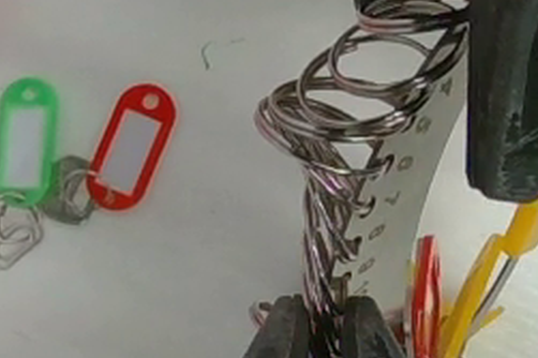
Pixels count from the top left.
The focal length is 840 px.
- What's the distance to the green tag at x=28, y=110 from the camera position in centimeters? Round it. Number only.
= 31
- How long is the red tag at x=133, y=144, measured along its longest visible side in centimeters? Round it. Number only.
= 5
- Distance of the red tag at x=133, y=144 from the lens in centimeters? Round it. Number only.
= 31
- I'm about to grab the red tag at x=133, y=144. How wide is it in centimeters? Round it. Number only.
= 2
